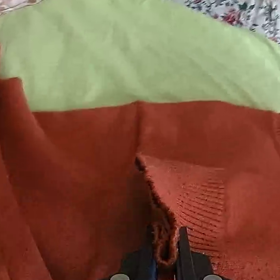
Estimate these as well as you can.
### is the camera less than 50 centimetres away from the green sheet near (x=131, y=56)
Yes.

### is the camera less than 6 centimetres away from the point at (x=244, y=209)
No.

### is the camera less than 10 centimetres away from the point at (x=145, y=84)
No.

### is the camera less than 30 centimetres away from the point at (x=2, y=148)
Yes.

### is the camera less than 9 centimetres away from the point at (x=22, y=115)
No.

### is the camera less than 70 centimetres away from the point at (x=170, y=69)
Yes.

